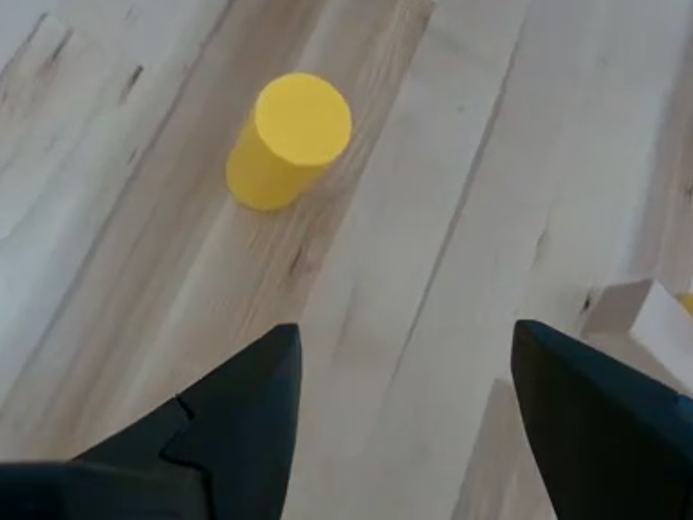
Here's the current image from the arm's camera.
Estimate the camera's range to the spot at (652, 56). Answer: About 12.1 inches.
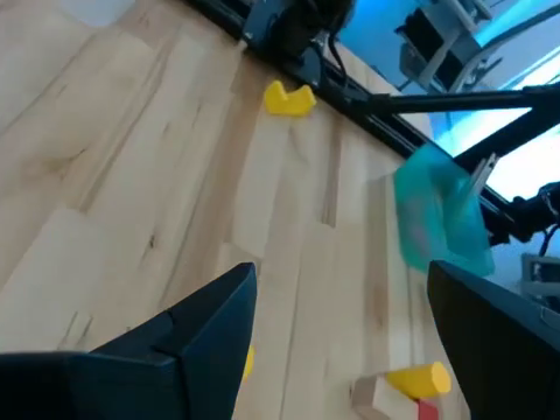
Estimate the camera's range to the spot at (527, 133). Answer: About 21.9 inches.
